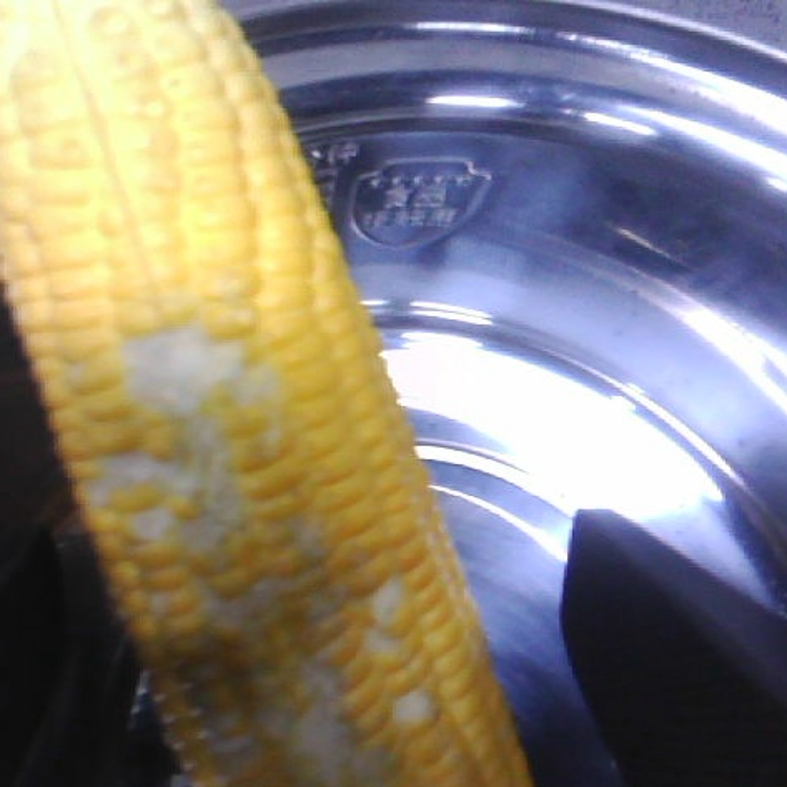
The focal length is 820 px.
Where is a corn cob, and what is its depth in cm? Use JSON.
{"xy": [235, 440], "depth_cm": 8.8}
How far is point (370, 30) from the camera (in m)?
0.13
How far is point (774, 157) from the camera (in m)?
0.14
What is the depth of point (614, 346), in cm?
18.1
